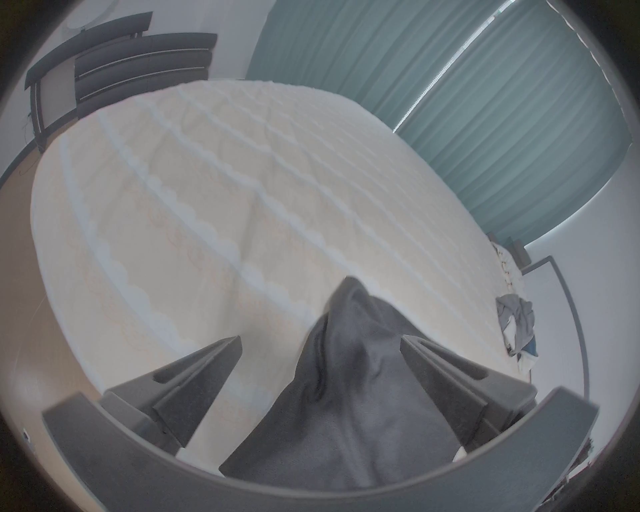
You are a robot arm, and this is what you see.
Is the surface at column 364, row 220 further back in the scene than the surface at column 328, row 251?

Yep.

Tell me how far into the scene the surface at column 299, row 411 sits, measured from the camera. (Unit: m) Leave out the unit.

0.100

The surface at column 364, row 220 from the surface at column 439, row 300, distance? (Unit: m) Leave out the unit.

0.195

How far is the surface at column 439, row 300 beyond the surface at column 225, row 179 as seen from the camera? (Unit: m) Leave out the unit.

0.094

